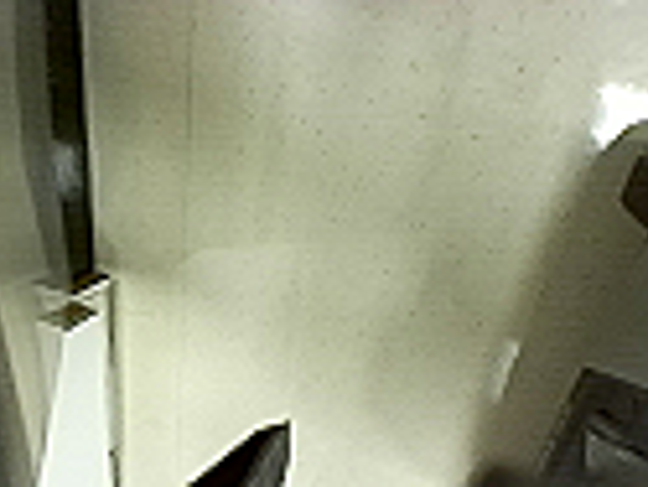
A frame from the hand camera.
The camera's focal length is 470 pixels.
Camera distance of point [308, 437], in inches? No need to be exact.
roughly 35 in
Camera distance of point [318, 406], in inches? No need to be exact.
roughly 34 in
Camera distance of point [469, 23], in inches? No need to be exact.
roughly 22 in
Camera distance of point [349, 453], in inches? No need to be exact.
roughly 34 in
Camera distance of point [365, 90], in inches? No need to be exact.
roughly 25 in
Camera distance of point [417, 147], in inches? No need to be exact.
roughly 25 in
